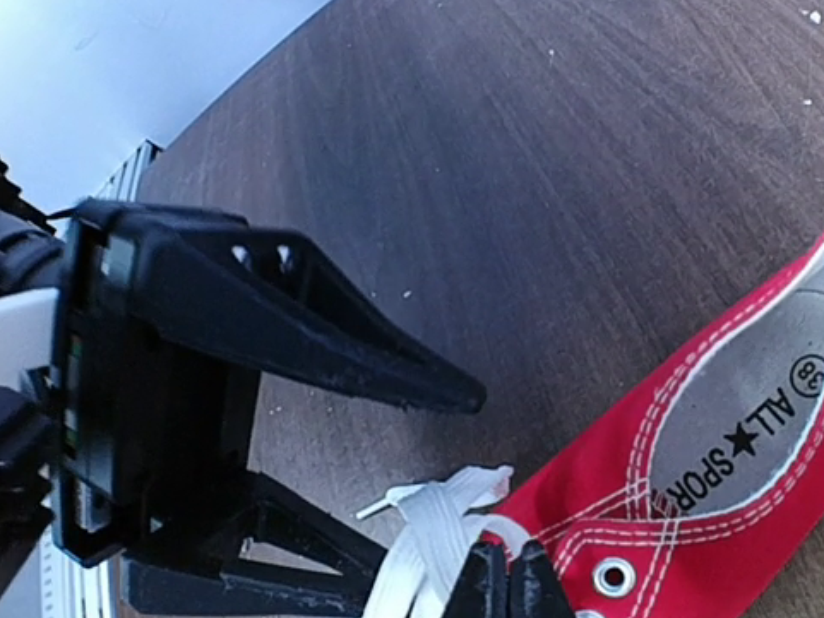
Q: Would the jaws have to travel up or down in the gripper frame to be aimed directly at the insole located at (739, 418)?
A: down
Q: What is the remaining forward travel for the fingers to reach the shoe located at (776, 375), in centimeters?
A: 6.8cm
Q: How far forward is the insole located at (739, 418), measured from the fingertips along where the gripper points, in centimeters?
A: 6.4cm
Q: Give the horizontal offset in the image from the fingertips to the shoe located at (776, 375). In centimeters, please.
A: 8.2cm to the right
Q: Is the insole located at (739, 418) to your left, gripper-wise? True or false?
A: false
